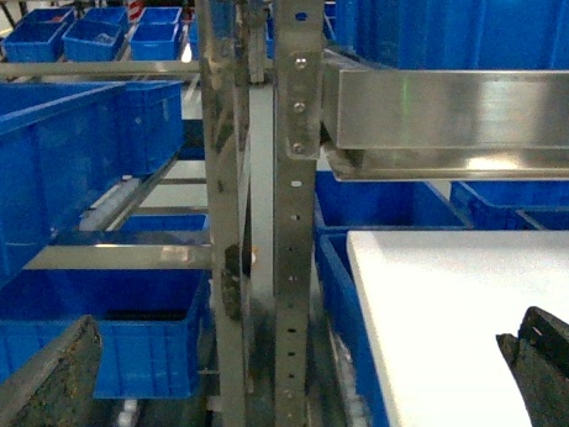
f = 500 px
<question>From this vantage point, how far off is the roller rail seen at (114, 204)? I need it in cm. A rough figure will do.</question>
<answer>81 cm</answer>
<question>Would you say the rack post seen at (298, 222) sits under 30 cm away from the camera? True or false?</question>
<answer>false</answer>
<question>What's the straight distance from the roller rail seen at (114, 204) over to the point at (510, 37)? I need it in cm. A rough figure will do.</question>
<answer>61 cm</answer>
<question>How far back from the lens is the point at (105, 368)? I need it in cm. A rough figure will do.</question>
<answer>89 cm</answer>
<question>Compare the depth of the low blue crate seen at (151, 358) and the point at (527, 194). Which is farther?</question>
<answer>the point at (527, 194)</answer>
